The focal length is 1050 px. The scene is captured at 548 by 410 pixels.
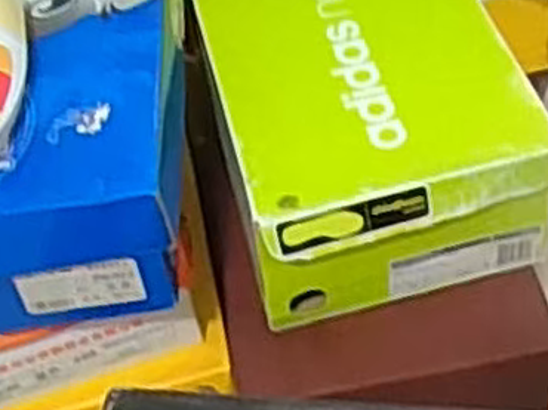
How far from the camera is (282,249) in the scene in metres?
0.61

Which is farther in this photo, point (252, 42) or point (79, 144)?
point (252, 42)

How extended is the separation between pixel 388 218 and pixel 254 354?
0.14 meters

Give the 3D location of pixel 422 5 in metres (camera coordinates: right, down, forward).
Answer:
(0.104, -0.140, 0.722)

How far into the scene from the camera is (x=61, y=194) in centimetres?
57.9

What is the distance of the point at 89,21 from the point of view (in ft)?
2.22

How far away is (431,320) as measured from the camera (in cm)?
68.2

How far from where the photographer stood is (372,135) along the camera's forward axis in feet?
2.13

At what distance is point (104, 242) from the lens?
1.932 feet

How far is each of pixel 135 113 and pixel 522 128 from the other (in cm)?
23.3

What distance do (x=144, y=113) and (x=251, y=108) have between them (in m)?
0.10

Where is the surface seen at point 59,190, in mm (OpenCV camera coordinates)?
(-117, -8, 581)

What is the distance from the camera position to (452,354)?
0.67 meters

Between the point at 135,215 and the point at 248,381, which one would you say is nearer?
the point at 135,215

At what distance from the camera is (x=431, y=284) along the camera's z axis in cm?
68.4

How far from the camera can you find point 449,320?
2.233 feet

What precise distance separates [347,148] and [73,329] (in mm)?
210

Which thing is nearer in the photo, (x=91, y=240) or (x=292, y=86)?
(x=91, y=240)

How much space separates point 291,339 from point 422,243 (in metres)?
0.11

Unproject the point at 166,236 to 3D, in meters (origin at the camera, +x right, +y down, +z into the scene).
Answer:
(-0.058, 0.017, 0.575)

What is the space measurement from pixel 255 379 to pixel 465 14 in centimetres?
28.2
